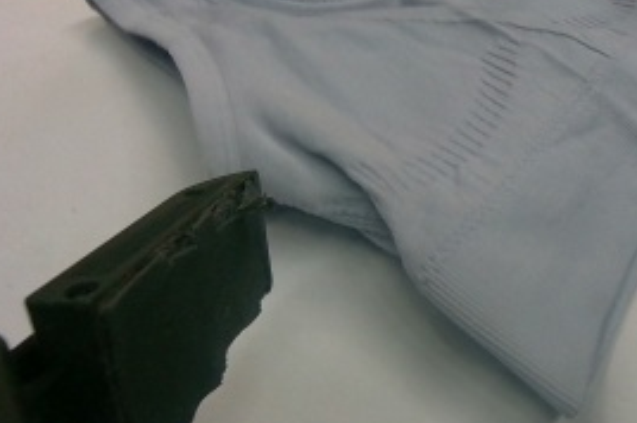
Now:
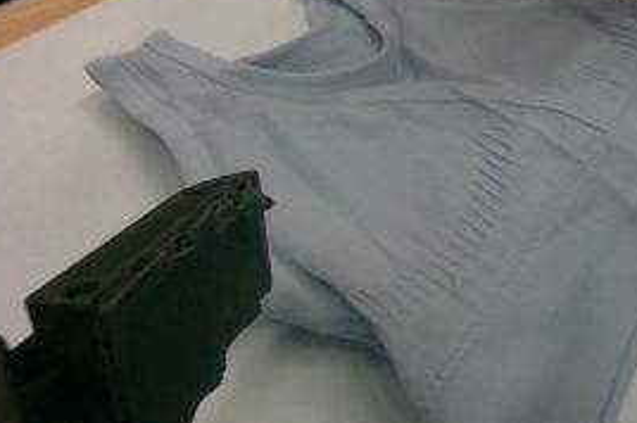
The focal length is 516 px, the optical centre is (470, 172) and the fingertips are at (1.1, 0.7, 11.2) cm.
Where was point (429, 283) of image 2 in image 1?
[431, 170]
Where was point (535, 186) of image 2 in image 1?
[541, 98]
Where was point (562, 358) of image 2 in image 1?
[566, 256]
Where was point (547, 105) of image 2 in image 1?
[554, 29]
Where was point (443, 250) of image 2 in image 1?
[446, 145]
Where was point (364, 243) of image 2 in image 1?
[365, 134]
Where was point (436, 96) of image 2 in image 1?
[441, 17]
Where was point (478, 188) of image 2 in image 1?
[483, 97]
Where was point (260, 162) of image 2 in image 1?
[261, 62]
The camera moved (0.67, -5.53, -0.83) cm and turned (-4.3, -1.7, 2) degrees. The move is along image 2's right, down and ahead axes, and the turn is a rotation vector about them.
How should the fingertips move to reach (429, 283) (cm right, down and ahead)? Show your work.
Same point in image 1: (431, 170)
Lens distortion: small
Without the rotation = (431, 170) rotated by (4.3, 1.7, -2) degrees = (446, 132)
Parallax in y = 132 - 283 = -151 px
Pixels from centre = 132 - 172 = -40 px
Depth = (focal length * move down - pixels from centre * move ahead) / parallax = (516 * (-5.53) - (-40) * (-0.83)) / (-151) = (-2853.48 - 33.2) / (-151) = -2886.68 / (-151) = 19.1 cm
Right of the camera = (x - centre x) * depth / focal length = (429 - 470) * 19.1 / 516 = -1.5 cm
Down from the camera = (y - centre y) * depth / focal length = (283 - 172) * 19.1 / 516 = 4.1 cm
Offset = (right, down, depth) - fingertips = (-1.5, 4.1, 19.1) - (1.1, 0.7, 11.2) = (-2.6, 3.4, 7.9) cm
Between the fingers? no
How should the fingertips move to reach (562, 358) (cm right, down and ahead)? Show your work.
Same point in image 1: (566, 256)
Lens distortion: small
Without the rotation = (566, 256) rotated by (4.3, 1.7, -2) degrees = (583, 213)
Parallax in y = 213 - 358 = -145 px
Pixels from centre = 213 - 172 = 41 px
Depth = (focal length * move down - pixels from centre * move ahead) / parallax = (516 * (-5.53) - 41 * (-0.83)) / (-145) = (-2853.48 - (-34.03)) / (-145) = -2819.45 / (-145) = 19.4 cm
Right of the camera = (x - centre x) * depth / focal length = (562 - 470) * 19.4 / 516 = 3.5 cm
Down from the camera = (y - centre y) * depth / focal length = (358 - 172) * 19.4 / 516 = 7.0 cm
Offset = (right, down, depth) - fingertips = (3.5, 7.0, 19.4) - (1.1, 0.7, 11.2) = (2.4, 6.3, 8.2) cm
Between the fingers? no
